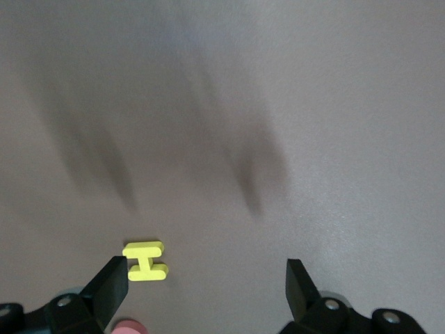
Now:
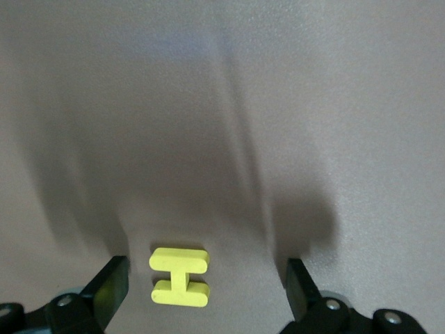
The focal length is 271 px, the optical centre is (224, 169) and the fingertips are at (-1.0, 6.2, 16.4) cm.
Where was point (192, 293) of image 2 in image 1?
[155, 271]
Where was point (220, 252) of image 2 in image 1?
[170, 241]
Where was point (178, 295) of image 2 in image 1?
[145, 273]
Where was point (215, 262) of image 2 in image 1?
[168, 248]
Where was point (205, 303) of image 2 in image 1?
[164, 277]
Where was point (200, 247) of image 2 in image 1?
[156, 239]
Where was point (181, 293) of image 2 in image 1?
[147, 272]
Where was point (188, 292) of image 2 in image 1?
[151, 271]
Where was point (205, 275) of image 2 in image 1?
[162, 257]
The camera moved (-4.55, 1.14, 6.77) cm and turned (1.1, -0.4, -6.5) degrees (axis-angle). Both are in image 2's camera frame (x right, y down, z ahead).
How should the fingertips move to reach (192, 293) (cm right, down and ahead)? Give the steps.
In image 1: (155, 271)
Lens distortion: small
With the camera's turn undone = (155, 271) rotated by (-1.1, 0.4, 6.5) degrees = (145, 268)
Parallax in x = 145 - 192 = -47 px
Pixels from centre = 145 - 224 = -79 px
Depth = (focal length * move right - pixels from centre * move ahead) / parallax = (271 * (-4.55) - (-79) * 6.77) / (-47) = (-1233.05 - (-534.83)) / (-47) = -698.22 / (-47) = 14.9 cm
Right of the camera = (x - centre x) * depth / focal length = (192 - 224) * 14.9 / 271 = -1.8 cm
Down from the camera = (y - centre y) * depth / focal length = (293 - 169) * 14.9 / 271 = 6.8 cm
Offset = (right, down, depth) - fingertips = (-1.8, 6.8, 14.9) - (-1.0, 6.2, 16.4) = (-0.8, 0.6, -1.5) cm
If I closed now, would that point be between the fingertips? yes
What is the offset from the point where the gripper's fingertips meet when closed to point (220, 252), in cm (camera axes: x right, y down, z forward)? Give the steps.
In image 1: (170, 241)
Lens distortion: small
With the camera's turn undone = (170, 241) rotated by (-1.1, 0.4, 6.5) degrees = (164, 240)
Parallax in x = 164 - 220 = -56 px
Pixels from centre = 164 - 224 = -60 px
Depth = (focal length * move right - pixels from centre * move ahead) / parallax = (271 * (-4.55) - (-60) * 6.77) / (-56) = (-1233.05 - (-406.2)) / (-56) = -826.85 / (-56) = 14.8 cm
Right of the camera = (x - centre x) * depth / focal length = (220 - 224) * 14.8 / 271 = -0.2 cm
Down from the camera = (y - centre y) * depth / focal length = (252 - 169) * 14.8 / 271 = 4.5 cm
Offset = (right, down, depth) - fingertips = (-0.2, 4.5, 14.8) - (-1.0, 6.2, 16.4) = (0.8, -1.7, -1.6) cm
If I closed now, would that point be between the fingertips? no
